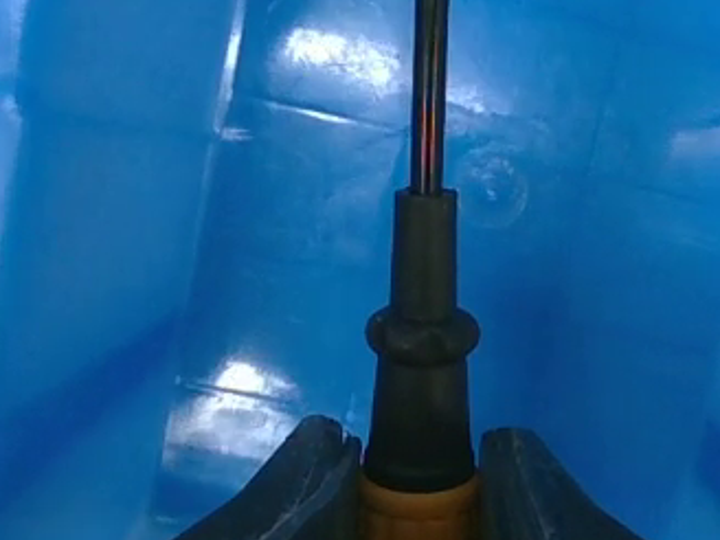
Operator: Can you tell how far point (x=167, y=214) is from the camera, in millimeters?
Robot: ~189 mm
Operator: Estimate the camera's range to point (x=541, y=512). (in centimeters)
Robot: ~9.6 cm
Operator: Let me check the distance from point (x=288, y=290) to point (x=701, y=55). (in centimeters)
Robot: ~10.8 cm
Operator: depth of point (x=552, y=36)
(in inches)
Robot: ~8.4 in
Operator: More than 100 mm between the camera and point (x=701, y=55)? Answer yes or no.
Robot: Yes
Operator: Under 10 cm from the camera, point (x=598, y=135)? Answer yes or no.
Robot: No
